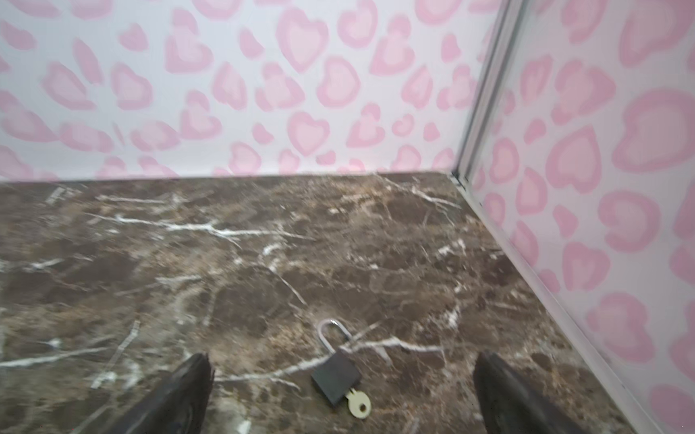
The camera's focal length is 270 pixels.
Find the depth of the spot at (307, 38). Measure in centimetres. -> 38.8 cm
What is the distance between the camera and the spot at (599, 178) in centimetres? -> 30.7 cm
Is the spot at (633, 15) more remote from the camera than the spot at (346, 118)? Reply YES or NO. -> NO
